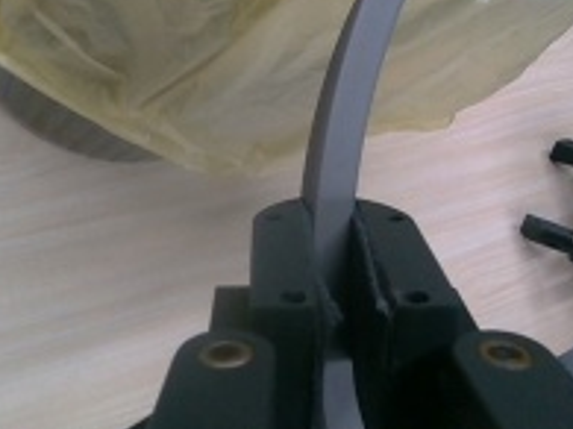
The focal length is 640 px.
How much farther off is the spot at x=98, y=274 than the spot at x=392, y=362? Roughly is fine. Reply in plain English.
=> Along the optical axis, the spot at x=98, y=274 is offset behind the spot at x=392, y=362 by 257 millimetres.
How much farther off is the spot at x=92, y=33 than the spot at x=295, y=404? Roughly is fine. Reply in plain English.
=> Along the optical axis, the spot at x=92, y=33 is offset behind the spot at x=295, y=404 by 120 millimetres.
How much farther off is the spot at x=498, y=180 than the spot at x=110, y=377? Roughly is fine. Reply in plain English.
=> Along the optical axis, the spot at x=498, y=180 is offset behind the spot at x=110, y=377 by 205 millimetres.
